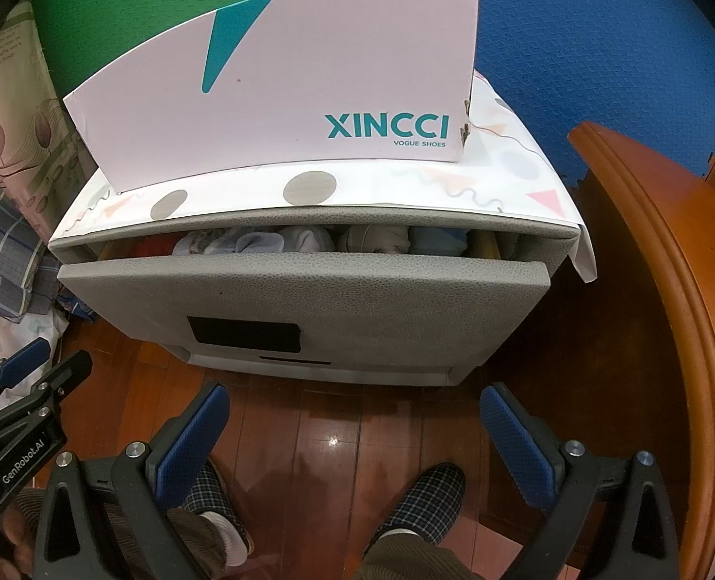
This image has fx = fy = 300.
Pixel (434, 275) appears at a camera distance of 6.3 in.
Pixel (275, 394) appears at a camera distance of 21.2 in.
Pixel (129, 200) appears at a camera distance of 7.3 in.
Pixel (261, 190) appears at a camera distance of 6.5 in.
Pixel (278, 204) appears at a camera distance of 6.2 in.
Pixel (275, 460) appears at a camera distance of 18.5 in.
